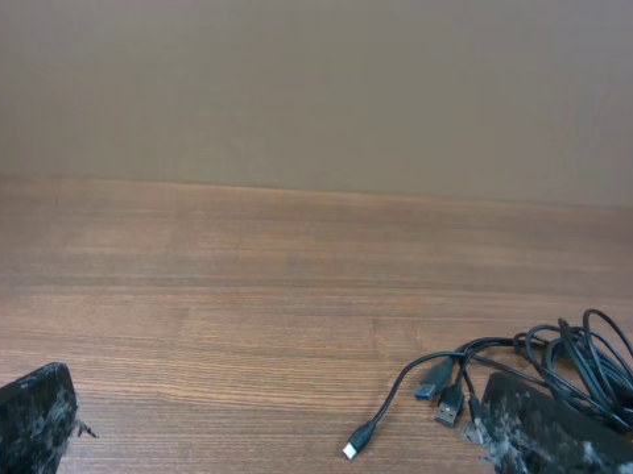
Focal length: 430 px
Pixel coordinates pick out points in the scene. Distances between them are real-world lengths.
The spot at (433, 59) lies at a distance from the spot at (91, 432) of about 53 centimeters.
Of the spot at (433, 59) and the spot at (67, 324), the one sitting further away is the spot at (433, 59).
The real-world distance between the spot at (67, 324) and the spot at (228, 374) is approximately 15 centimeters.
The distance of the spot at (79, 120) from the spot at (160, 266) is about 29 centimeters.
